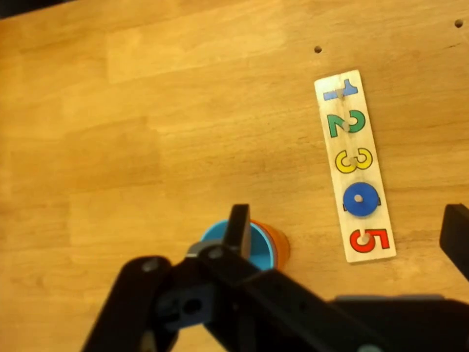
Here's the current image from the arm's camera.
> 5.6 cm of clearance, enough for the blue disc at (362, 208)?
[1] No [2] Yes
[2] Yes
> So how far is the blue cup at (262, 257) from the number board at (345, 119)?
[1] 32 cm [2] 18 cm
[2] 18 cm
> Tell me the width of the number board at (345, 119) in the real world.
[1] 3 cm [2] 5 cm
[2] 5 cm
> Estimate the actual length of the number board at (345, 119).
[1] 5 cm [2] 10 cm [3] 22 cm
[3] 22 cm
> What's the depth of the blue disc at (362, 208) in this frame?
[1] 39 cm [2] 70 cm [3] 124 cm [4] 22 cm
[1] 39 cm
